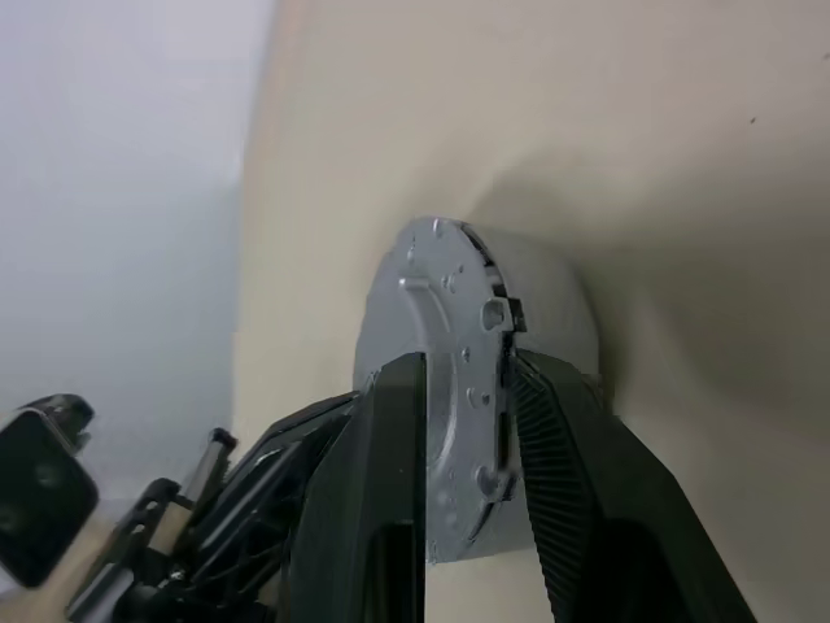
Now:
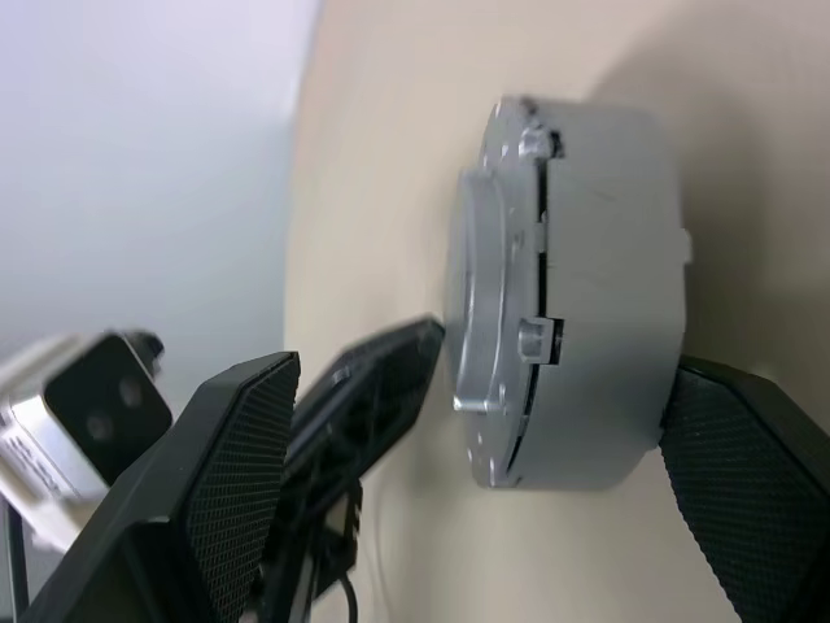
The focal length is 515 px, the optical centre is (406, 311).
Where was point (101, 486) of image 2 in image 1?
[15, 579]
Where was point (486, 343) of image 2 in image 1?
moved
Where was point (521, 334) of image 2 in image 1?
moved
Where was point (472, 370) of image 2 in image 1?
moved
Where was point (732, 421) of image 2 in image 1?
on the gripper
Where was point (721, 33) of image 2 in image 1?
[569, 128]
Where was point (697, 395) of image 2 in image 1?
on the gripper
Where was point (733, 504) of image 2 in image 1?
on the gripper
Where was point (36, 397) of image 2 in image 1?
out of view
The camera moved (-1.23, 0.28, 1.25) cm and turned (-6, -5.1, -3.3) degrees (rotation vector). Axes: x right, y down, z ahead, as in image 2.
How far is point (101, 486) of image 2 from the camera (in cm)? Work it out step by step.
In image 1: (15, 579)
Lens distortion: small
With the camera's turn undone = (15, 579) rotated by (6, 5.1, 3.3) degrees = (86, 481)
Shift in x = 86 - 101 = -15 px
Pixels from centre = 86 - 406 = -320 px
Depth = (focal length · move right - pixels from centre · move ahead) / shift = (515 · (-1.23) - (-320) · 1.25) / (-15) = (-633.45 - (-400)) / (-15) = -233.45 / (-15) = 15.6 cm
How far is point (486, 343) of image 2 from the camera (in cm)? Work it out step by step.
In image 1: it moved, so can't triangulate
Depth by eye ≈ 8.8 cm
